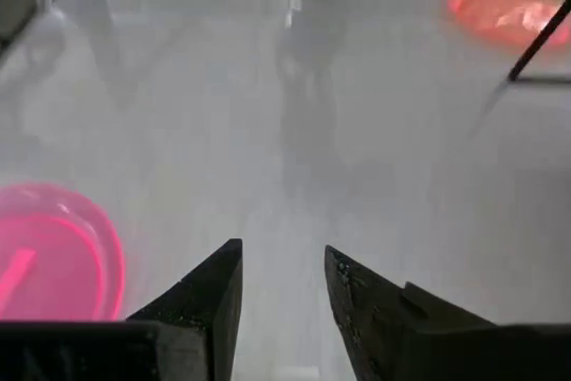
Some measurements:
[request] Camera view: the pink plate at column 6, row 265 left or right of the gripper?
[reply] Should be left.
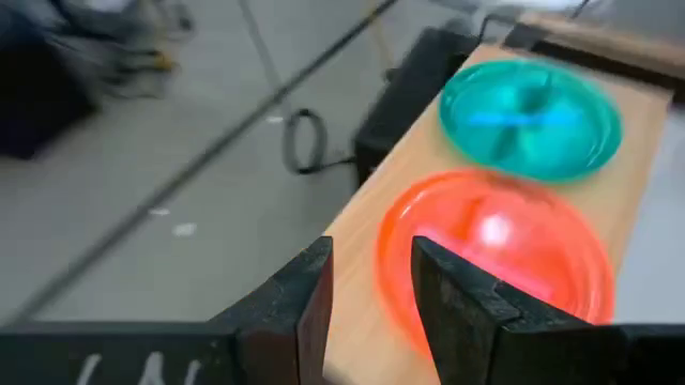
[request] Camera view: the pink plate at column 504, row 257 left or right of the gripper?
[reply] Should be right.
